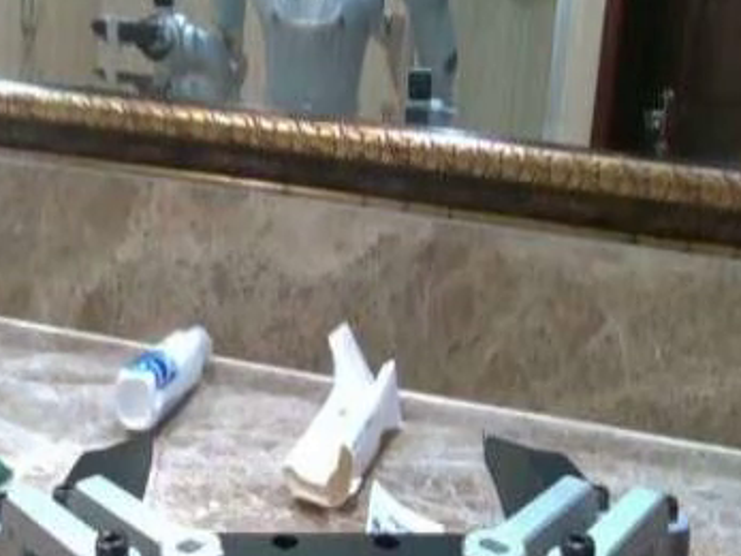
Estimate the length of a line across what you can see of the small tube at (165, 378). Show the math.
Physical span ≈ 4.4 cm
Edge pixels: (143, 356), (184, 397)
Span in pixels = √((184 − 143)² + (397 − 356)²) = 58 px
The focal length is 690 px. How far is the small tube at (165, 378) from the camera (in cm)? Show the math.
Distance from the camera = focal length × physical span ÷ span in pixels = 690 × 4.4 ÷ 58 = 52.3 cm
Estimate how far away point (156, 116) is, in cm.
62.6
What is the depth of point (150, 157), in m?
0.649
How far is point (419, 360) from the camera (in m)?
0.620
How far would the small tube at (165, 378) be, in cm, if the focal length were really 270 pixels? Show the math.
Distance from the camera = focal length × physical span ÷ span in pixels = 270 × 4.4 ÷ 58 = 20.5 cm
